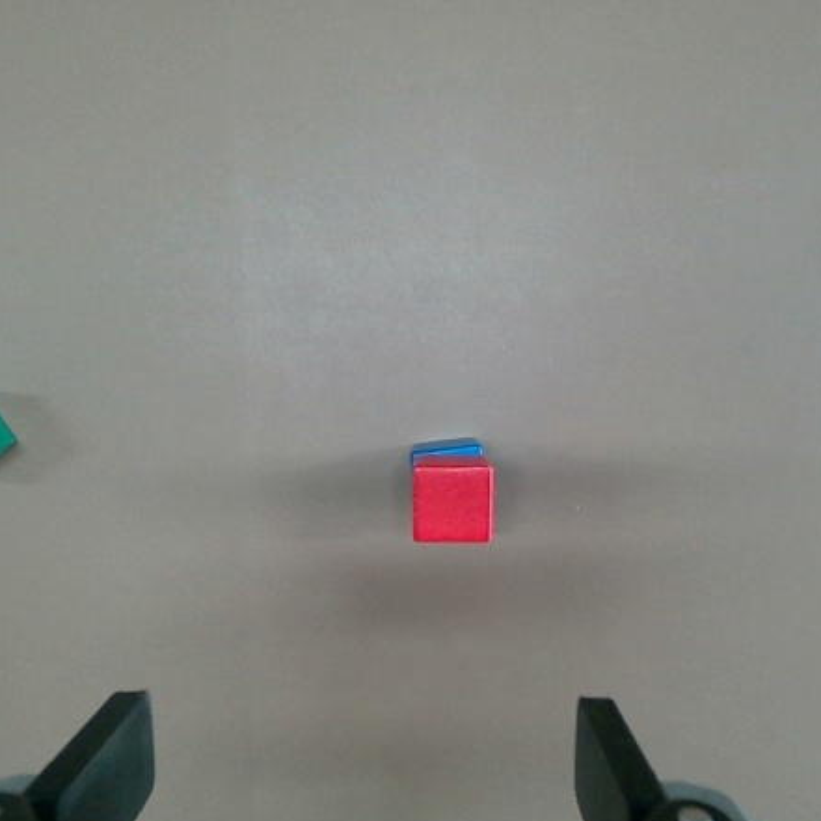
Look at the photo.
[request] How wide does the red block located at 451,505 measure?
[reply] 5.1 centimetres
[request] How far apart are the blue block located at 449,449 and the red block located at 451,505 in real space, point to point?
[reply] 6.1 centimetres
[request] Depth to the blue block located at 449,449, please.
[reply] 49.9 centimetres
